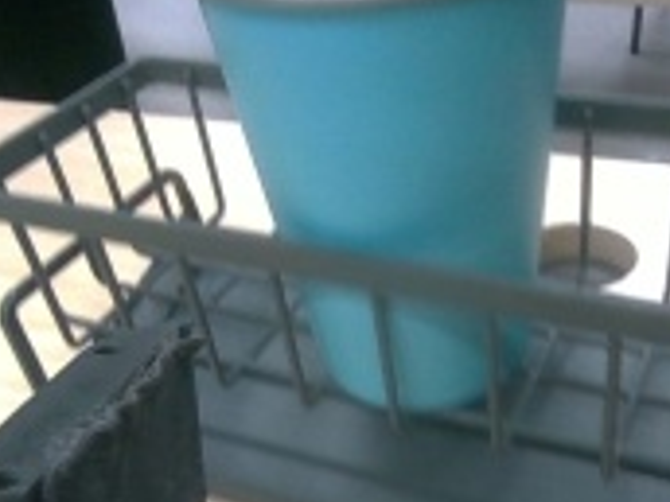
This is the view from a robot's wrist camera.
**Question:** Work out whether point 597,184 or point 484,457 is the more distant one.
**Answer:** Point 597,184, it's more distant.

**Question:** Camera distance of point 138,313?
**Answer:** Estimated at 12 inches.

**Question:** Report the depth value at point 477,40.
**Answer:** Around 6 inches.

